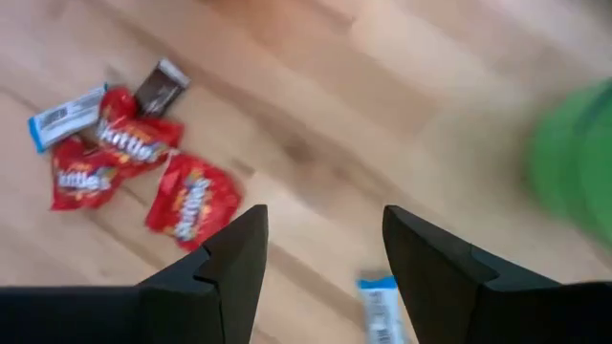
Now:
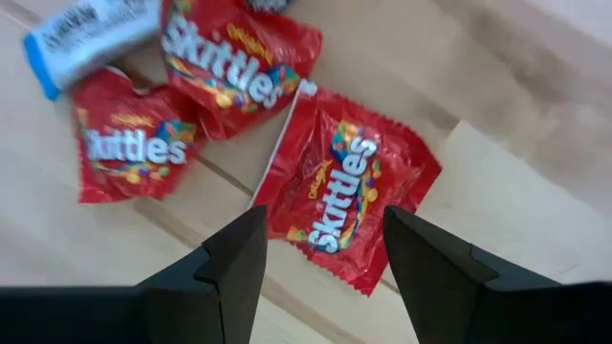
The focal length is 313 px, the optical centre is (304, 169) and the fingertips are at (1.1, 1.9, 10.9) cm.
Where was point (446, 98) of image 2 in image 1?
[248, 159]
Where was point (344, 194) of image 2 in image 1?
[192, 208]
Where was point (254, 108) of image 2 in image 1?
[141, 163]
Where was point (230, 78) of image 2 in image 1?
[128, 148]
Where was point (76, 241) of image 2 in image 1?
[47, 234]
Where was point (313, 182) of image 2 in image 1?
[176, 202]
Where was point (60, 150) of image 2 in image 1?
[43, 181]
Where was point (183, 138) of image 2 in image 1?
[109, 176]
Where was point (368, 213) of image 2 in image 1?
[206, 219]
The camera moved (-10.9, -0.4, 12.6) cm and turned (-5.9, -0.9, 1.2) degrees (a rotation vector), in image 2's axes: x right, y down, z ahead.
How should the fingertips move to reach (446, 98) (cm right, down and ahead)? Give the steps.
In image 1: (248, 159)
Lens distortion: small
With the camera's turn undone = (248, 159) rotated by (5.9, 0.9, -1.2) degrees = (252, 128)
Parallax in x = 252 - 446 = -194 px
Pixels from centre = 252 - 304 = -52 px
Depth = (focal length × move right - pixels from centre × move ahead) / parallax = (313 × (-10.9) - (-52) × 12.6) / (-194) = (-3411.7 - (-655.2)) / (-194) = -2756.5 / (-194) = 14.2 cm
Right of the camera = (x - centre x) × depth / focal length = (446 - 304) × 14.2 / 313 = 6.4 cm
Down from the camera = (y - centre y) × depth / focal length = (98 - 169) × 14.2 / 313 = -3.2 cm
From the fingertips = (right, down, depth) - fingertips = (6.4, -3.2, 14.2) - (1.1, 1.9, 10.9) = (5.3, -5.1, 3.3) cm
If I closed now, would that point be between the fingertips? no
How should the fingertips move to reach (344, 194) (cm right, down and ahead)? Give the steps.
In image 1: (192, 208)
Lens distortion: small
With the camera's turn undone = (192, 208) rotated by (5.9, 0.9, -1.2) degrees = (199, 178)
Parallax in x = 199 - 344 = -145 px
Pixels from centre = 199 - 304 = -105 px
Depth = (focal length × move right - pixels from centre × move ahead) / parallax = (313 × (-10.9) - (-105) × 12.6) / (-145) = (-3411.7 - (-1323)) / (-145) = -2088.7 / (-145) = 14.4 cm
Right of the camera = (x - centre x) × depth / focal length = (344 - 304) × 14.4 / 313 = 1.8 cm
Down from the camera = (y - centre y) × depth / focal length = (194 - 169) × 14.4 / 313 = 1.2 cm
From the fingertips = (right, down, depth) - fingertips = (1.8, 1.2, 14.4) - (1.1, 1.9, 10.9) = (0.7, -0.7, 3.5) cm
If I closed now, would that point be between the fingertips? no
